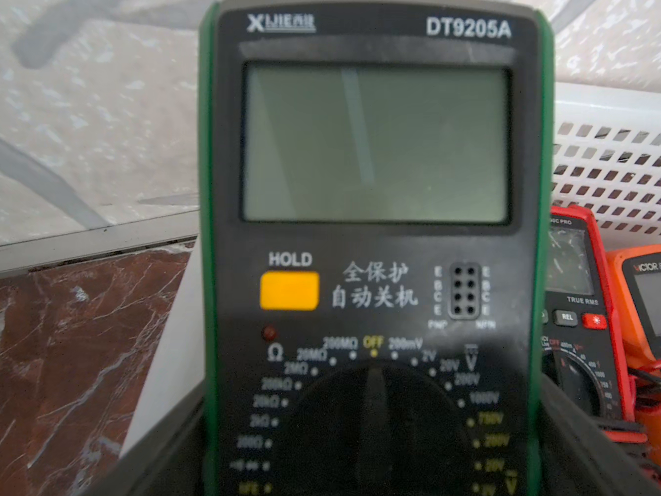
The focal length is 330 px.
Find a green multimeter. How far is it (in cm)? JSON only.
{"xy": [377, 105], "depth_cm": 7.7}
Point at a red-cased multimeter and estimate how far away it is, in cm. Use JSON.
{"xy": [584, 357], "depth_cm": 16.7}
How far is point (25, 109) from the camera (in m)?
0.177
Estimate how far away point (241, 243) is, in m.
0.074
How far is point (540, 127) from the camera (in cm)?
7.8
